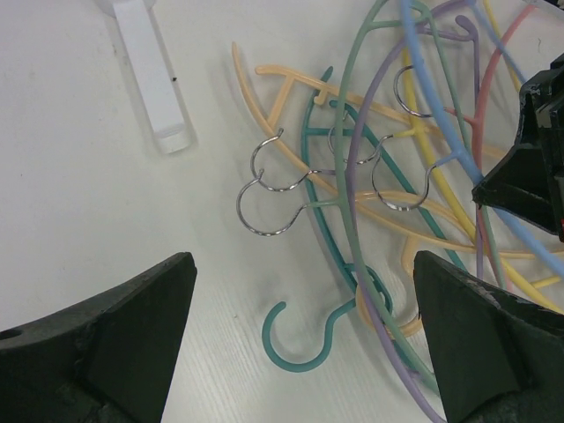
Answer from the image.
<question>The spot at pixel (152, 349) is it farther from camera than the spot at pixel (347, 103)?</question>
<answer>nope</answer>
<question>What is the distance between the camera and the spot at pixel (500, 66)?</question>
<answer>approximately 37.3 centimetres</answer>
<question>Could you estimate how far the spot at pixel (199, 148) is from the camera?</question>
<answer>approximately 36.2 centimetres</answer>
<question>Please report the distance between the lens and the spot at pixel (337, 333).</question>
<answer>approximately 32.8 centimetres</answer>
